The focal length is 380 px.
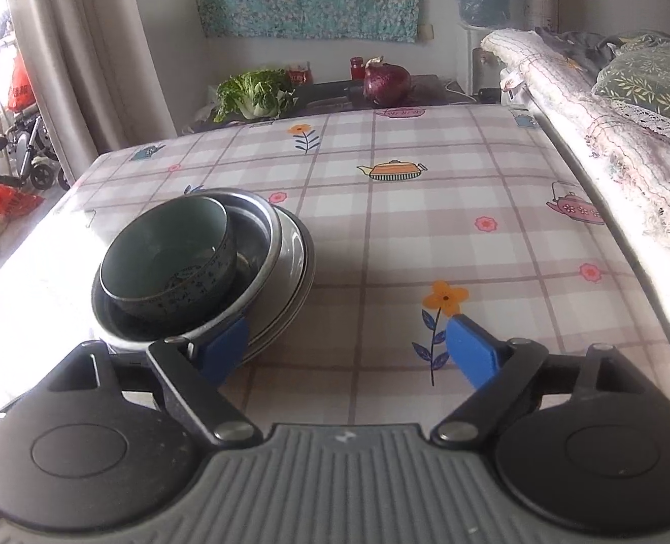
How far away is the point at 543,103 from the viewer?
46.6 centimetres

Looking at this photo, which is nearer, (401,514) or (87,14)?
(401,514)

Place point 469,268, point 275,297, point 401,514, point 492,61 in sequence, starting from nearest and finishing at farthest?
1. point 401,514
2. point 275,297
3. point 469,268
4. point 492,61

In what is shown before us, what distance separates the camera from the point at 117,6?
1198 mm

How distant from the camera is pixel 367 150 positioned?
18.04 inches

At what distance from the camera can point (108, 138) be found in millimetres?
1449

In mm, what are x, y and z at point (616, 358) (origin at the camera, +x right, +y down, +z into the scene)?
(69, 24, 73)

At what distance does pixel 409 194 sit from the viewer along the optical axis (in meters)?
0.38

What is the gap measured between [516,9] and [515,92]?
1.47 m

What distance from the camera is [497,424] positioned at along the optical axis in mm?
61

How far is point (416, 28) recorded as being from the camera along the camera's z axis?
169.1 cm

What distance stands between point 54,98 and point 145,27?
530 mm

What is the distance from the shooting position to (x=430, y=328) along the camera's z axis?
262mm

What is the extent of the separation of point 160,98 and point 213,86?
364 millimetres

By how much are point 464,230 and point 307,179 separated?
0.19 meters

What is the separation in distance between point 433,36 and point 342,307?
1998 millimetres

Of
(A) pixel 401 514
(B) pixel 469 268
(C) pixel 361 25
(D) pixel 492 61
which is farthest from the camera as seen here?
(C) pixel 361 25

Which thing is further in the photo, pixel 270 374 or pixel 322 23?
pixel 322 23

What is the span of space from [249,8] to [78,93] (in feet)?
3.37

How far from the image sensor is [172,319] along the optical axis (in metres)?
0.24

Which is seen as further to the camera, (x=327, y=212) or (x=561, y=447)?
(x=327, y=212)

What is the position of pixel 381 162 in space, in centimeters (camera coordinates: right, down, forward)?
(5.5, -12.9, 43.4)

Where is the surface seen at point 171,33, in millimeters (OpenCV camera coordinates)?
(-845, -1177, 1509)
